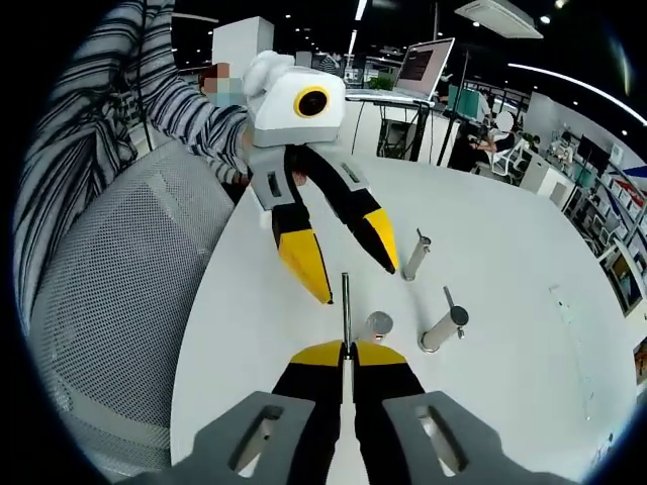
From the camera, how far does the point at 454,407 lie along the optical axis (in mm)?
44

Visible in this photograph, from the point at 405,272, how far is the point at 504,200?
0.480 m

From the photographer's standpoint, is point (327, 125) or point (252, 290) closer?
point (327, 125)

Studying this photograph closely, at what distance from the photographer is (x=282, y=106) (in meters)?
0.125

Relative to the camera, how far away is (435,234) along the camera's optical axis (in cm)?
32.0

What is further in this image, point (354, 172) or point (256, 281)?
point (256, 281)

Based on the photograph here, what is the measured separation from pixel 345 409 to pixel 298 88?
253mm

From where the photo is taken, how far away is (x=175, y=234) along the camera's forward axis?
226 millimetres

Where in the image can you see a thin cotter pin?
[345,303]

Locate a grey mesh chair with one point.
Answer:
(110, 303)

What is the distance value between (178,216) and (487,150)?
2.587 metres

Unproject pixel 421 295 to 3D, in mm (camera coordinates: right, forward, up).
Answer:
(101, 239, -58)

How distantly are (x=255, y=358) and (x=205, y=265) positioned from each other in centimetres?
16.9

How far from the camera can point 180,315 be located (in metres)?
0.206

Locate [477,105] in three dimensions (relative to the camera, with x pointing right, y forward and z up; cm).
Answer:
(109.9, 112.2, 110.7)

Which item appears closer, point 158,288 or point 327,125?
point 327,125

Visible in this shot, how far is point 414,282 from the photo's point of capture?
25.2cm

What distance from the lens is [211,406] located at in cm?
13.0

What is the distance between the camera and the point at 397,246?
0.296 meters
